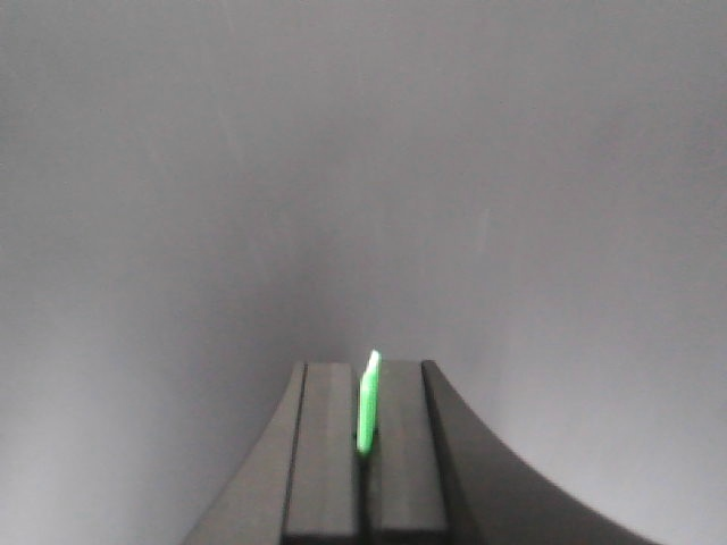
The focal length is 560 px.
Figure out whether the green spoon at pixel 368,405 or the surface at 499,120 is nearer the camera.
the green spoon at pixel 368,405
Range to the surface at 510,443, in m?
about 0.225 metres
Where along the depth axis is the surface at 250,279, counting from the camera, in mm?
about 239 millimetres
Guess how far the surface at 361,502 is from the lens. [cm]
about 7.9 centimetres
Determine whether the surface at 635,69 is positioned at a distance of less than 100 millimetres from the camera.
no
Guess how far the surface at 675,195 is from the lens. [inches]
about 9.1 inches
